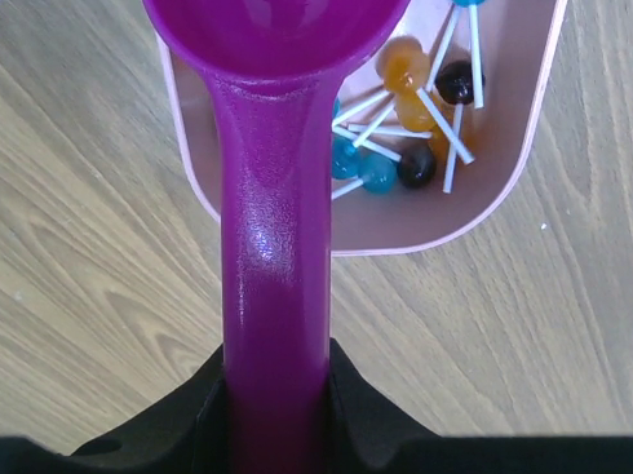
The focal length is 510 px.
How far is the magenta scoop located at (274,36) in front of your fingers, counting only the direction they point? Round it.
about 1 centimeter
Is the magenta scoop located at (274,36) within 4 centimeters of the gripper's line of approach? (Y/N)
N
